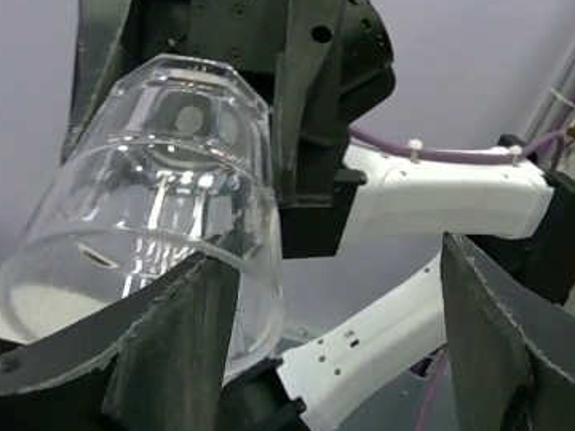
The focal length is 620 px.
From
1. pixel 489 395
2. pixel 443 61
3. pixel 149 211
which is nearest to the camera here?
pixel 489 395

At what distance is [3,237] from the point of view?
0.784 metres

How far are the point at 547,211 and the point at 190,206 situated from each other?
1.307 feet

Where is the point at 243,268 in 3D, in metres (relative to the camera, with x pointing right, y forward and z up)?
(-0.009, 0.137, -0.011)

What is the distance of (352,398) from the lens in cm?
51.2

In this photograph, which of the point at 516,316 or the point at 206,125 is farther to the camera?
the point at 206,125

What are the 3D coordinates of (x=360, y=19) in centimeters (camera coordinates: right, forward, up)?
(3.8, 32.2, 10.3)

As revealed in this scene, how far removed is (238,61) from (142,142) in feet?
0.384

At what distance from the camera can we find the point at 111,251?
0.155 m

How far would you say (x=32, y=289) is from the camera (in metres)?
0.146

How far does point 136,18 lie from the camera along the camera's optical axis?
0.778 ft

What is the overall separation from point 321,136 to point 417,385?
2.163 ft

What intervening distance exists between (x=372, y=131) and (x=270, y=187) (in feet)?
1.926

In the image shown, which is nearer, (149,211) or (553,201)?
(149,211)

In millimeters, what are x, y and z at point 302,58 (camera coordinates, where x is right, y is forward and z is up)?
(5, 214, 55)

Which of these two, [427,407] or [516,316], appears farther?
[427,407]

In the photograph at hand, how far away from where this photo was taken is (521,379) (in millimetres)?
81

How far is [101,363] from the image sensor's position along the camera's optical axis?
79 millimetres

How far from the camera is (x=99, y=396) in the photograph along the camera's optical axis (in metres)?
0.076

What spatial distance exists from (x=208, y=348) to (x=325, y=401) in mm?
402

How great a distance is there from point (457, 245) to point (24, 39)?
25.54 inches

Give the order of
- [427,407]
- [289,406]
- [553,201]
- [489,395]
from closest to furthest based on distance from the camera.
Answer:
[489,395] → [553,201] → [289,406] → [427,407]

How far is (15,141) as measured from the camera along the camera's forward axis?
2.389 feet
